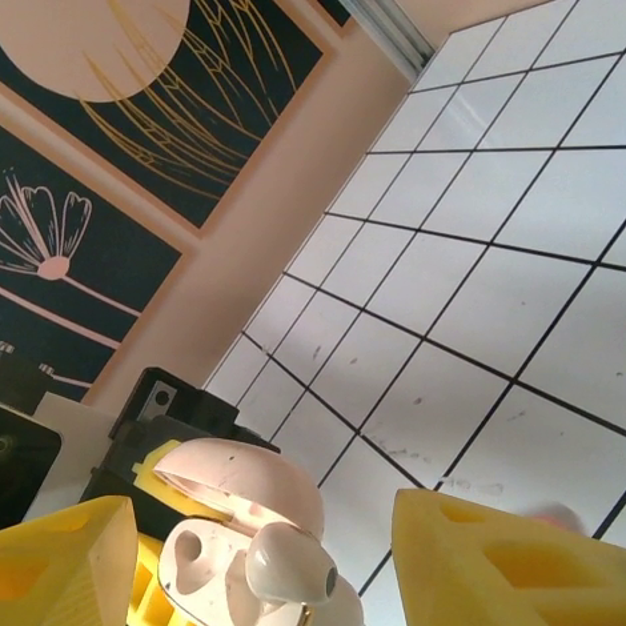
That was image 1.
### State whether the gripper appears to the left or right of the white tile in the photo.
left

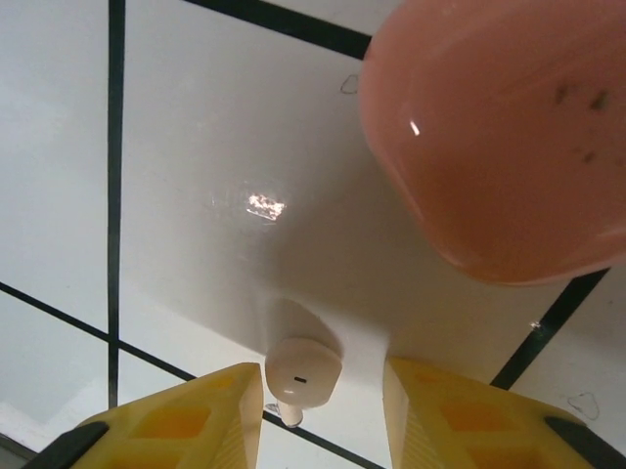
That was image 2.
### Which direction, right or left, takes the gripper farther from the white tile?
right

